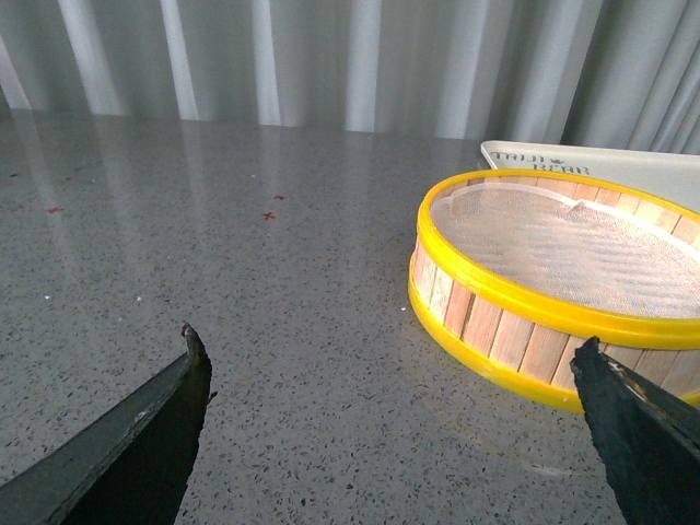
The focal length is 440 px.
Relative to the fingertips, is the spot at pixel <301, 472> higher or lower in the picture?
In the picture, the spot at pixel <301, 472> appears lower than the fingertips.
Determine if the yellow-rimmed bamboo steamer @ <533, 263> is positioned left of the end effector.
Nope.
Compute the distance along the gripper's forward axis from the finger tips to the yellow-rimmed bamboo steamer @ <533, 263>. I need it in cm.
The yellow-rimmed bamboo steamer @ <533, 263>: 20.8 cm.
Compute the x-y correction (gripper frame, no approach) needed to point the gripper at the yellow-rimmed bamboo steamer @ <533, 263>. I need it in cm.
Go 13.0 cm right and 9.0 cm down.
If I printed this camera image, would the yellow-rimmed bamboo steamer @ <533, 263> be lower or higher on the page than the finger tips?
In the camera image, the yellow-rimmed bamboo steamer @ <533, 263> appears higher than the finger tips.
